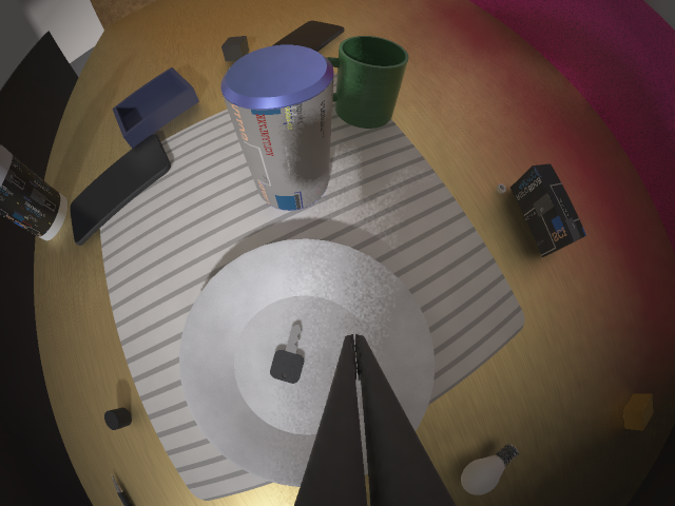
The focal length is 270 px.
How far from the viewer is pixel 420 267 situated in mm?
222

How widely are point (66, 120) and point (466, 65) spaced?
0.71 metres

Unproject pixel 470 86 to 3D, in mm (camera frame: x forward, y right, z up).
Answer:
(314, 195, 243)

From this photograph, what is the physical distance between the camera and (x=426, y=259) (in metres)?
0.22

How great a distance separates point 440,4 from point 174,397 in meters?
0.87

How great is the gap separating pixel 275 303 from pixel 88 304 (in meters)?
0.21

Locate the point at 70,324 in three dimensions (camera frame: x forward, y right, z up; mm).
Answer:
(183, -284, -76)

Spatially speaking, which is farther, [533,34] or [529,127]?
[533,34]

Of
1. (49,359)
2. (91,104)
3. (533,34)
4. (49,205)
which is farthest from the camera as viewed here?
(533,34)

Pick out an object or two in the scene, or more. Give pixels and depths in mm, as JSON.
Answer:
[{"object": "key", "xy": [288, 359], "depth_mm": 186}, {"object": "cap", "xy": [117, 419], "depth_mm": 145}, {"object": "box", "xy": [547, 209], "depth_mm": 210}, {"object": "nut", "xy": [501, 187], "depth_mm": 254}, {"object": "plate", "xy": [262, 326], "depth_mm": 196}, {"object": "can", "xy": [283, 121], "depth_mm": 131}]

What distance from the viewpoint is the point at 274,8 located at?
0.38m

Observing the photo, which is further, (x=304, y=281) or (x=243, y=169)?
(x=243, y=169)

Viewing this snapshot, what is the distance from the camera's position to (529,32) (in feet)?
1.33

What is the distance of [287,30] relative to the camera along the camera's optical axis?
1.123ft

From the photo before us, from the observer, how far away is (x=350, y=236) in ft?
0.75

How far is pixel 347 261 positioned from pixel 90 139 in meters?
0.41

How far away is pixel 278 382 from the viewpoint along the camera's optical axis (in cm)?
18.4

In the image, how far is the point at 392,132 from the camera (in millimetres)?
268
